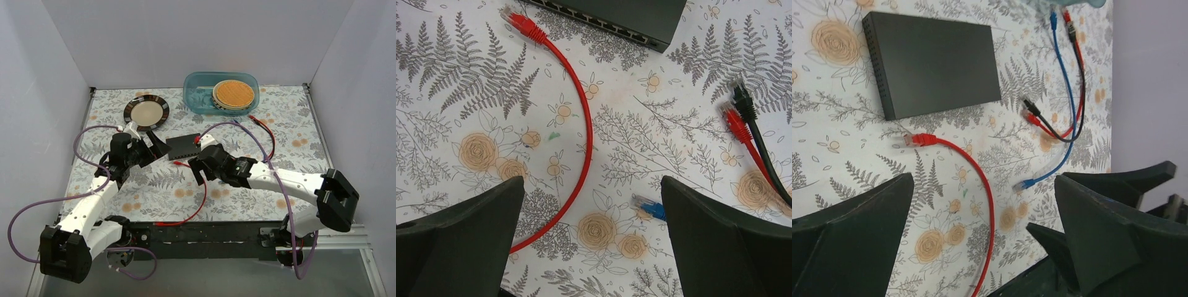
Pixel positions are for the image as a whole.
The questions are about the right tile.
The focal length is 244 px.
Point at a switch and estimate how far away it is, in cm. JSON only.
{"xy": [937, 62], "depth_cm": 26.4}
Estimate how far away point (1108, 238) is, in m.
0.084
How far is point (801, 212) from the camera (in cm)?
20.5
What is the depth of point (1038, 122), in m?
0.426
